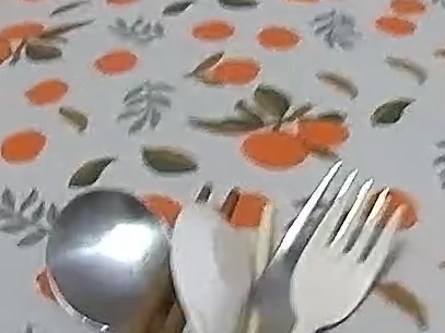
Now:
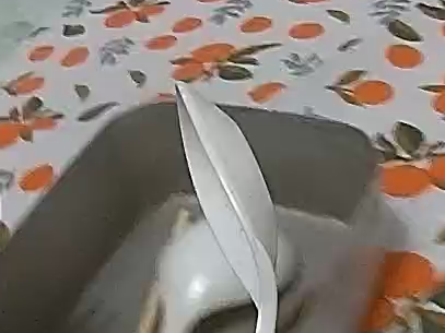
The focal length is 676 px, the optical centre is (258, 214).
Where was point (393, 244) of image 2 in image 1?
out of view
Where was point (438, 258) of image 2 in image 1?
out of view
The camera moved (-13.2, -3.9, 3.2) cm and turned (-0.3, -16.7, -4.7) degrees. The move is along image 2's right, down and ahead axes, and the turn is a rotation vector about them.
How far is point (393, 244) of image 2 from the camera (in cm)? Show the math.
Match in image 1: out of view, so can't triangulate
Depth by eye ≈ 27.6 cm
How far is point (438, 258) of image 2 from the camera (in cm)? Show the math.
Match in image 1: out of view, so can't triangulate
Depth by eye ≈ 26.5 cm
